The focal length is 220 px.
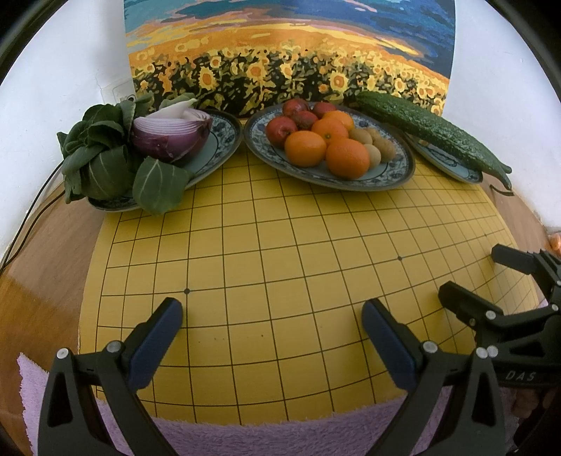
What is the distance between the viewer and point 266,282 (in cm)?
12.5

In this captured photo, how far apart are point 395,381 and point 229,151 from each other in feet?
0.626

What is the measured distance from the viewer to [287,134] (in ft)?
0.558

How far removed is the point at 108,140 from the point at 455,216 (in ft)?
1.012

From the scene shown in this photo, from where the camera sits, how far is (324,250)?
0.137m

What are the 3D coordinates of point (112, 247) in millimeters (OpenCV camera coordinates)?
(-128, 6, 139)

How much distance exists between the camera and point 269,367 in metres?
0.097

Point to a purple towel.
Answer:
[245,435]

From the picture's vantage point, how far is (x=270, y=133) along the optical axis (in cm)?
17.4

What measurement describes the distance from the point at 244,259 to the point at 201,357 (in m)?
0.065

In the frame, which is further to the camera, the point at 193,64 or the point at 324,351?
the point at 193,64

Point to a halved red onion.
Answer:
[171, 140]

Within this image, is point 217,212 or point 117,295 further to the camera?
point 217,212

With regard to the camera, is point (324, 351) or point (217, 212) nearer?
point (324, 351)

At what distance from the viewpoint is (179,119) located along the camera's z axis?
0.488ft

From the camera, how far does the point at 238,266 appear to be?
13.1 centimetres

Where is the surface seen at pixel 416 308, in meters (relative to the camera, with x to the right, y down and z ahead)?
(0.094, 0.045, 0.111)

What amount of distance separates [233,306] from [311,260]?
0.055m

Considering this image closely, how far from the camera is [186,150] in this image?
148 mm
